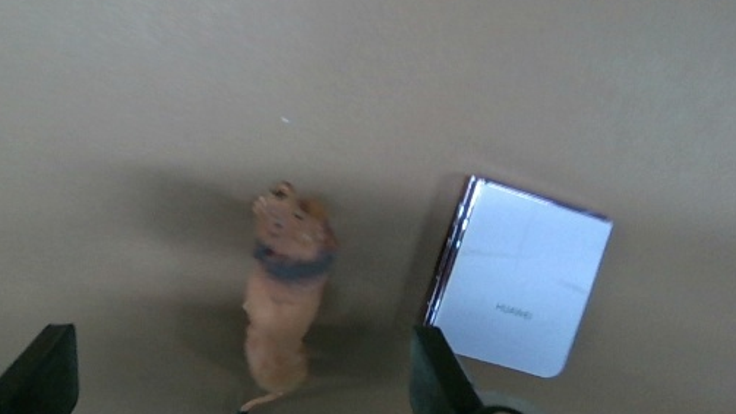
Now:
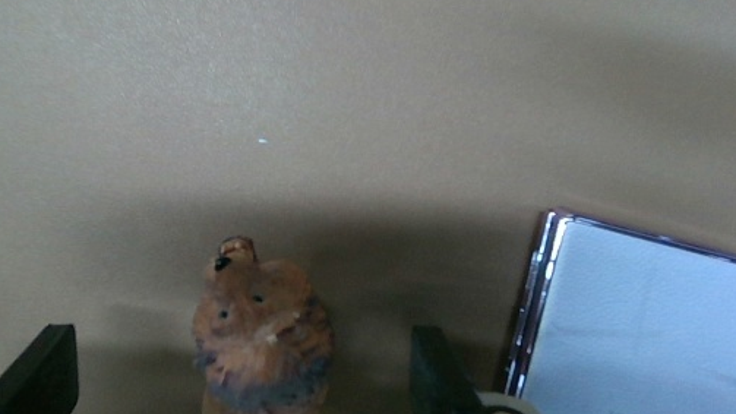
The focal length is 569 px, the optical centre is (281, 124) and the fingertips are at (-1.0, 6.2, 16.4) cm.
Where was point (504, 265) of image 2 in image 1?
[439, 210]
